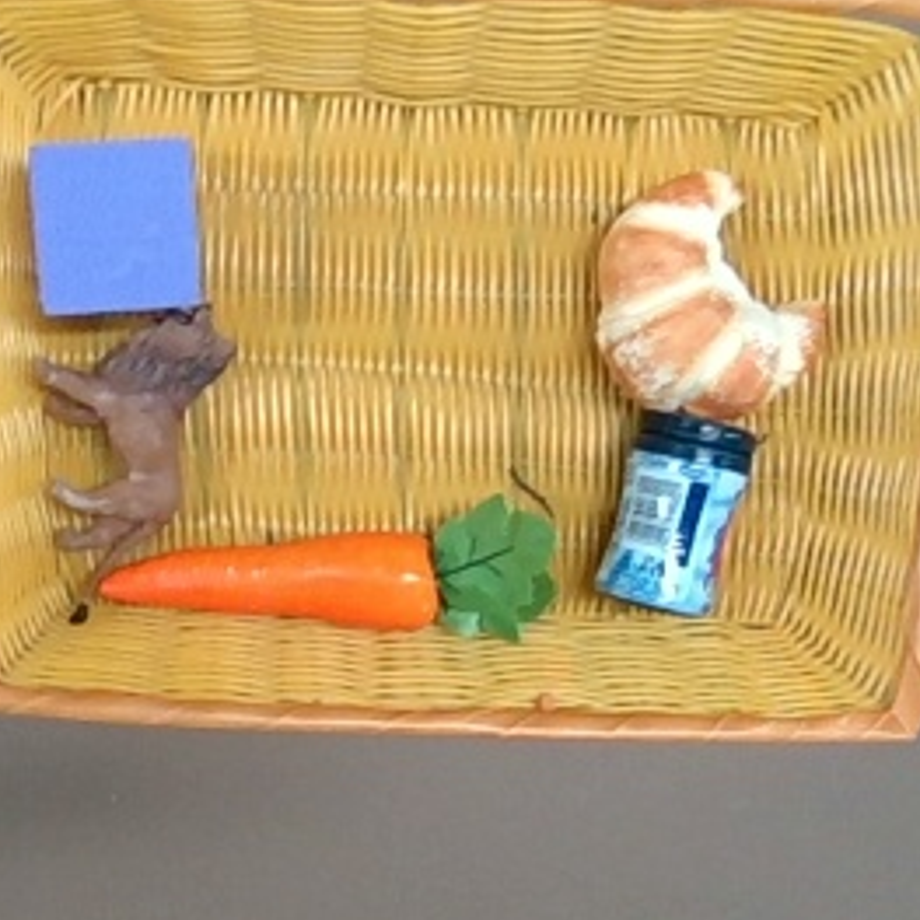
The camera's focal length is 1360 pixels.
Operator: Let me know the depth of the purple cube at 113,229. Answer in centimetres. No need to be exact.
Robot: 50cm.
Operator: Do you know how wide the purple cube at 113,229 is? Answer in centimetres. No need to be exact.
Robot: 6cm.
